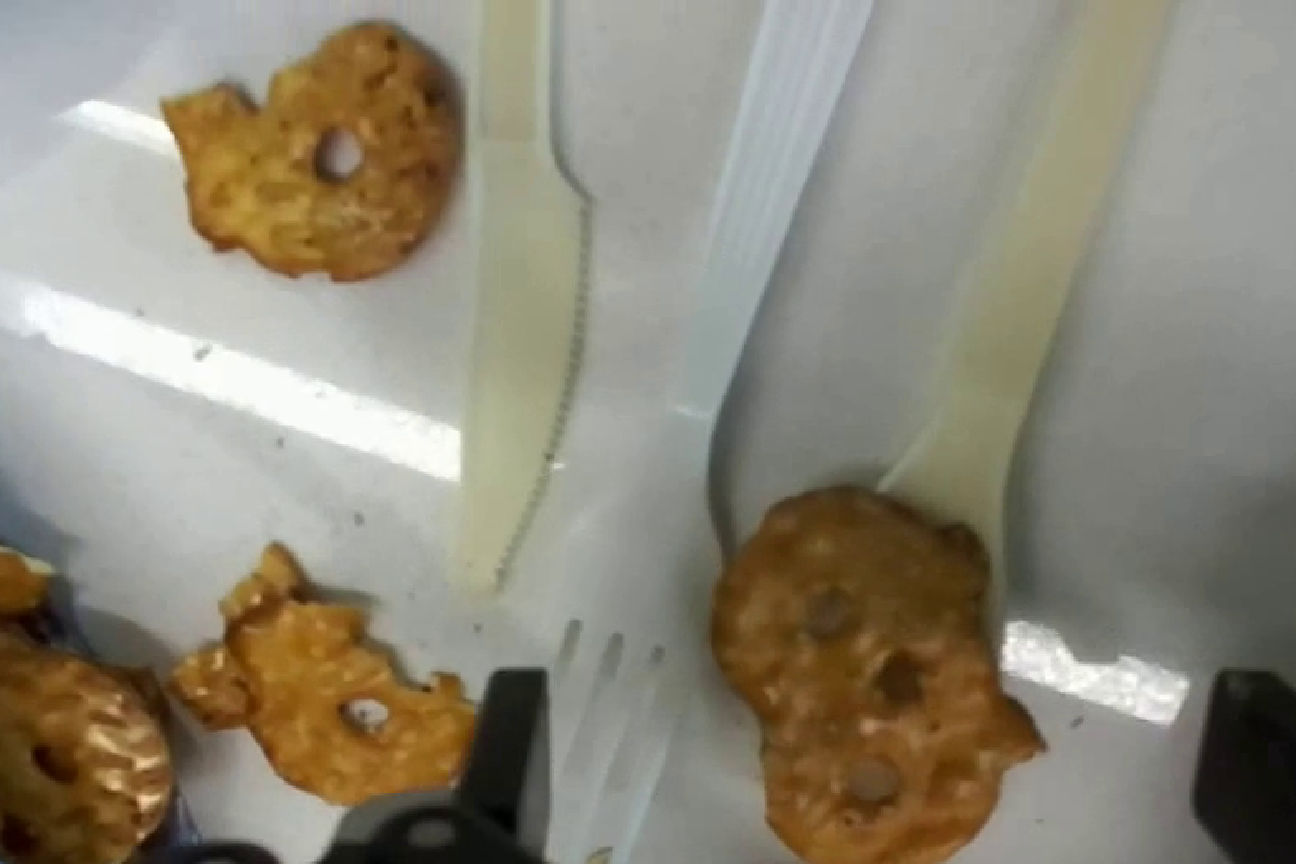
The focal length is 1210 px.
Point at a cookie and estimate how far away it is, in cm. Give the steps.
Position in the image: (328, 220)
Endpoints: (192, 219), (457, 112)
Apparent span = sqrt((457 - 192)^2 + (219 - 112)^2) = 286 px
Real span: about 4.2 cm
Depth = focal length * real span / apparent span = 1210 * 4.2 / 286 = 17.8 cm
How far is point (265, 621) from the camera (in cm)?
19.3
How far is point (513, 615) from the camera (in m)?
0.194
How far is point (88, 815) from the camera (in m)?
0.191
